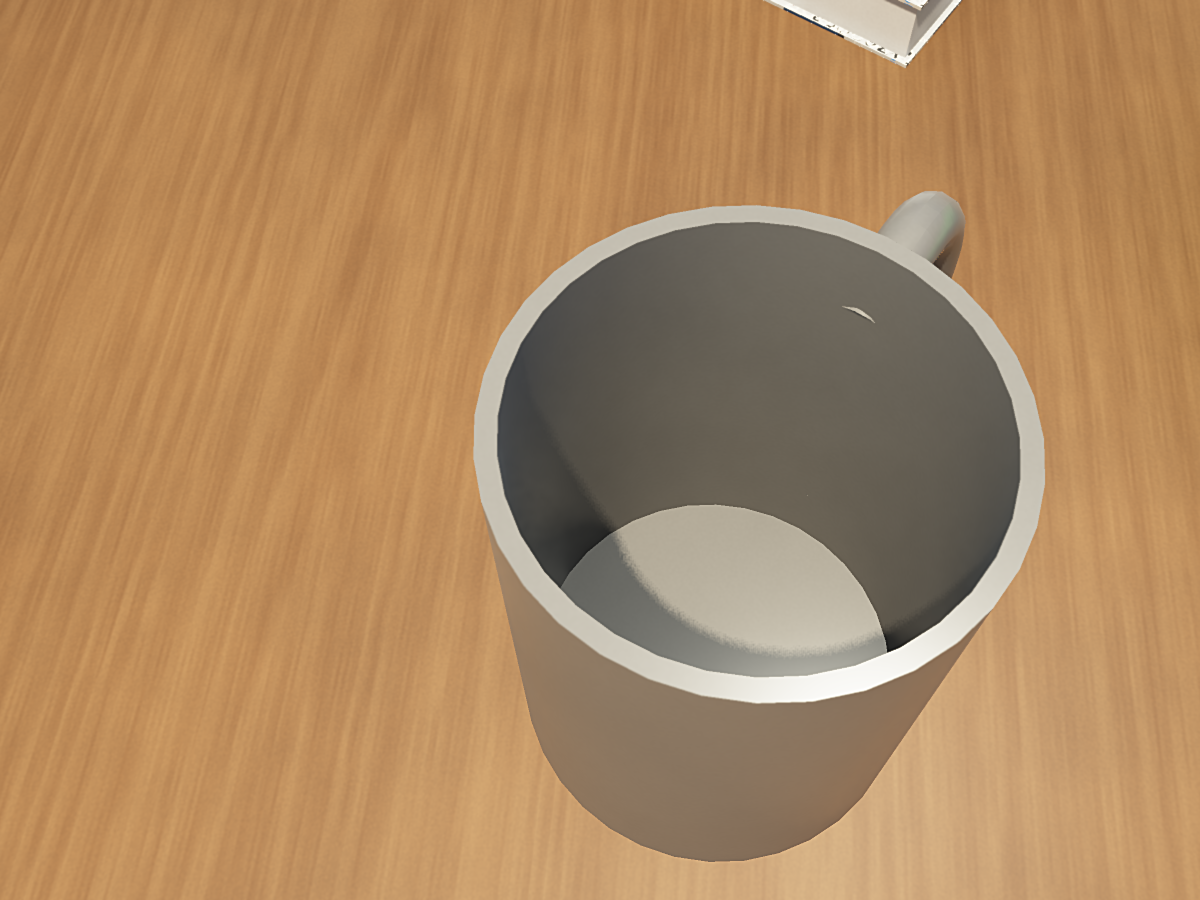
Between the spot at pixel (567, 758) and the mug seen at (750, 510), the nearer to the camera turns out to be the spot at pixel (567, 758).
Between the spot at pixel (682, 279) and the spot at pixel (607, 626), the nearer to the camera turns out to be the spot at pixel (682, 279).
Between the spot at pixel (663, 614) and the spot at pixel (539, 408), the nearer to the camera turns out to be the spot at pixel (539, 408).
Between the spot at pixel (435, 721) and the spot at pixel (925, 231), the nearer to the camera turns out to be the spot at pixel (925, 231).
The mug seen at (750, 510) lies at a distance from the spot at pixel (682, 279) of about 8 cm.
From the spot at pixel (607, 626) to the spot at pixel (435, 721) it is 4 cm.
The segment joining the spot at pixel (567, 758) and the spot at pixel (925, 231) has a length of 10 cm.
